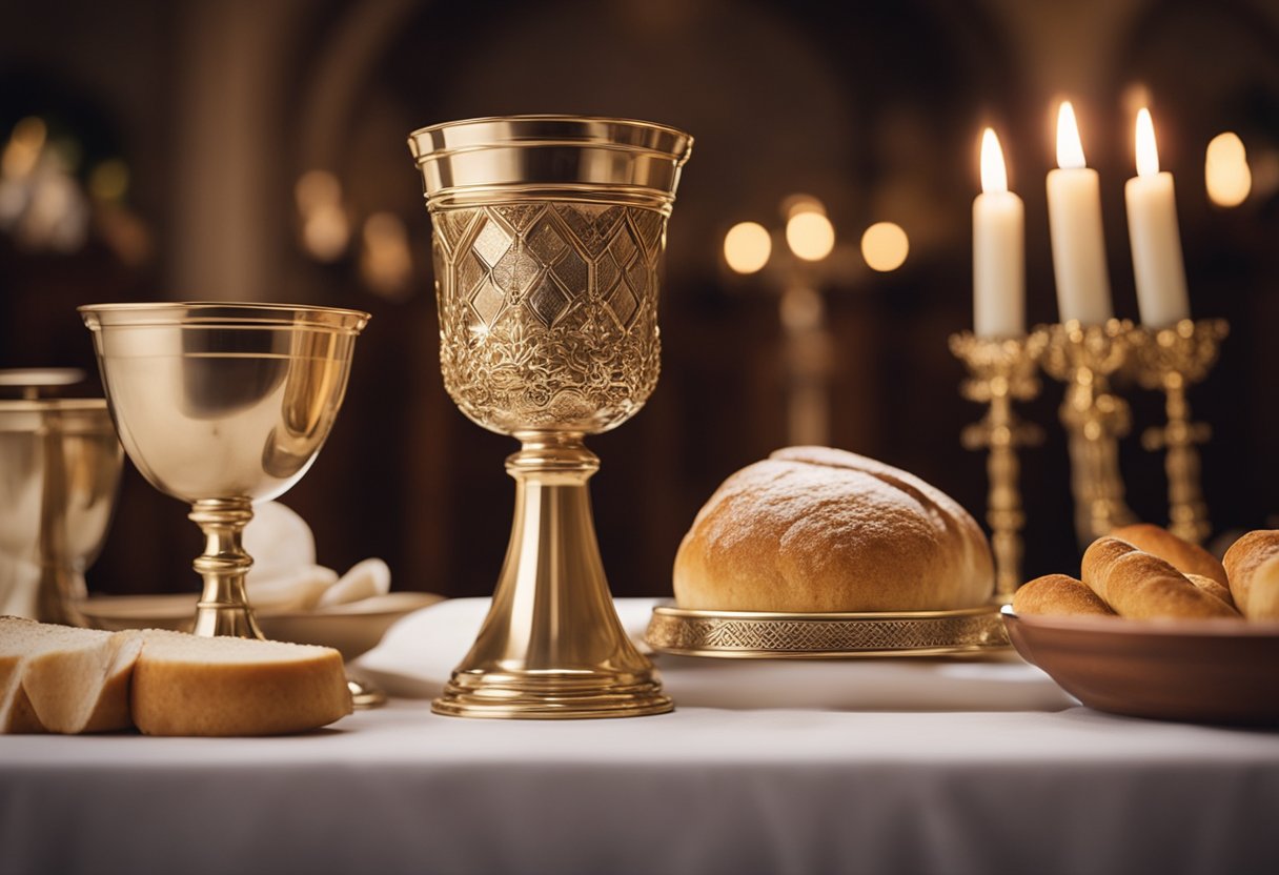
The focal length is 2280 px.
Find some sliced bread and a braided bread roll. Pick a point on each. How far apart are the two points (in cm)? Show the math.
Sliced bread: pixel (235, 686), depth ≈ 88.0 cm
Braided bread roll: pixel (1144, 584), depth ≈ 87.0 cm
Gap across the image ≈ 35.2 cm
Depth gap = 88.0 - 87.0 = 1.0 cm
Straight-line distance = √(gap across the image² + depth gap²) = √(35.2² + 1.0²) = 35.2 cm
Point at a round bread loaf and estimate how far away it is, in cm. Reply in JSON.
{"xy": [830, 542], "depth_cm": 95.8}
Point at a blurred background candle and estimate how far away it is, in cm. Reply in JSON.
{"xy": [1076, 229], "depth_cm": 135.4}
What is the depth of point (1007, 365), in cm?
143.2
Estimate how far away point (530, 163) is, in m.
0.94
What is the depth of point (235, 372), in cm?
94.9
